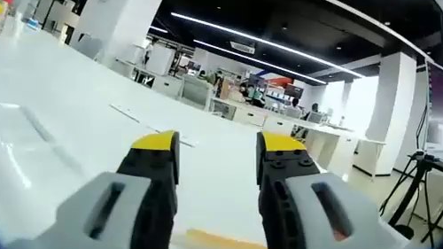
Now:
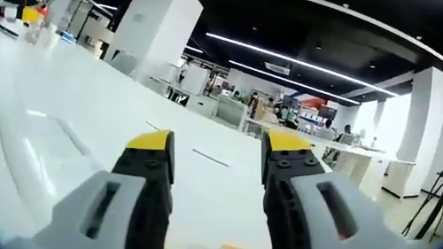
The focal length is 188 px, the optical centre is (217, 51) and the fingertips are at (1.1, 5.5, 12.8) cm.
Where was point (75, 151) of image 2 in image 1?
[38, 138]
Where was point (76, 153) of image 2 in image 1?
[39, 140]
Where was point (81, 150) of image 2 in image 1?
[44, 136]
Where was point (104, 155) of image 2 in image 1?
[69, 141]
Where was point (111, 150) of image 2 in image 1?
[78, 135]
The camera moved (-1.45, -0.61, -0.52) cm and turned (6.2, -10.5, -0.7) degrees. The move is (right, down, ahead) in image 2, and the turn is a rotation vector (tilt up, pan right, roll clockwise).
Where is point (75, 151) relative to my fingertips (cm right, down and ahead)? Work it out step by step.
Same point in image 1: (38, 138)
Lens distortion: too large to triangulate
Depth by eye ≈ 18.8 cm
Right of the camera ≈ -21.0 cm
Down from the camera ≈ 14.9 cm
Offset = (right, down, depth) - fingertips = (-21.0, 14.9, 18.8) - (1.1, 5.5, 12.8) = (-22.1, 9.4, 6.0) cm
Between the fingers? no
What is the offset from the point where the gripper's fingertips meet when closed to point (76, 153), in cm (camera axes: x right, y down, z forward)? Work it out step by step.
Same point in image 1: (39, 140)
Lens distortion: too large to triangulate
Depth by eye ≈ 18.6 cm
Right of the camera ≈ -20.7 cm
Down from the camera ≈ 15.0 cm
Offset = (right, down, depth) - fingertips = (-20.7, 15.0, 18.6) - (1.1, 5.5, 12.8) = (-21.8, 9.5, 5.8) cm
Between the fingers? no
